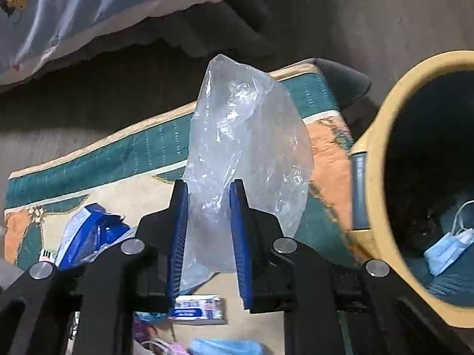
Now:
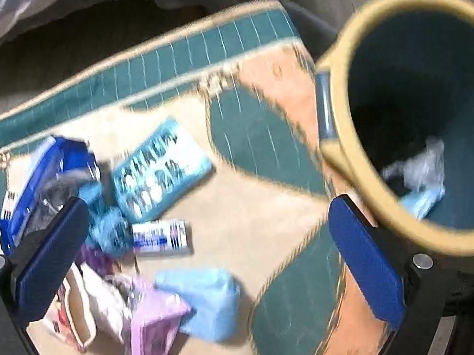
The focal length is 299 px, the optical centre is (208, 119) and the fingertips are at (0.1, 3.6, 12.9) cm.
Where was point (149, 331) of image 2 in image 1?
out of view
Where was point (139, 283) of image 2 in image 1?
[175, 349]
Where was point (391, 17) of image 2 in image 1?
[429, 82]
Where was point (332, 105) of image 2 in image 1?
[366, 191]
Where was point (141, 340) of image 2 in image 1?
out of view
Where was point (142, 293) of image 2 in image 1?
out of view
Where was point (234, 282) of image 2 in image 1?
[264, 353]
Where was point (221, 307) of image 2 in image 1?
out of view
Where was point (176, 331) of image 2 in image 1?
out of view
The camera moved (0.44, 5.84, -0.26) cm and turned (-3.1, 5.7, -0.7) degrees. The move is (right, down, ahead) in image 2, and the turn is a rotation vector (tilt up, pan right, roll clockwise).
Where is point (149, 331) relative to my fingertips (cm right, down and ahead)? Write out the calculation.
In image 1: out of view, so can't triangulate
Depth by eye ≈ 18.4 cm
Right of the camera ≈ -4.5 cm
Down from the camera ≈ 16.4 cm
Offset = (right, down, depth) − fingertips = (-4.5, 16.4, 18.4) − (0.1, 3.6, 12.9) = (-4.6, 12.8, 5.5) cm
Between the fingers? no
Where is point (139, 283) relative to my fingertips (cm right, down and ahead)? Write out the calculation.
In image 1: (175, 349)
Lens distortion: too large to triangulate
Depth by eye ≈ 22.0 cm
Right of the camera ≈ -5.8 cm
Down from the camera ≈ 13.8 cm
Offset = (right, down, depth) − fingertips = (-5.8, 13.8, 22.0) − (0.1, 3.6, 12.9) = (-5.9, 10.2, 9.1) cm
Between the fingers? no
